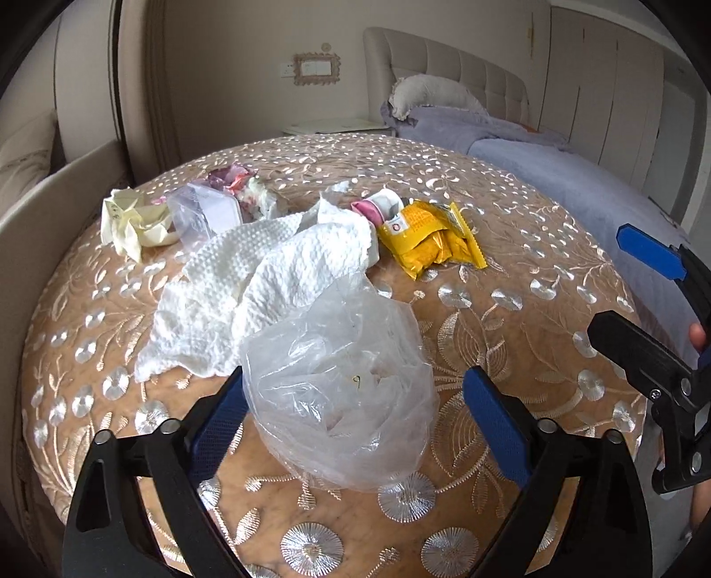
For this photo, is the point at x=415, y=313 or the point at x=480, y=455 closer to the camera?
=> point at x=480, y=455
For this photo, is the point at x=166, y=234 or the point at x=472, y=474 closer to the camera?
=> point at x=472, y=474
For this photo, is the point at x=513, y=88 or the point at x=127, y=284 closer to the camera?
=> point at x=127, y=284
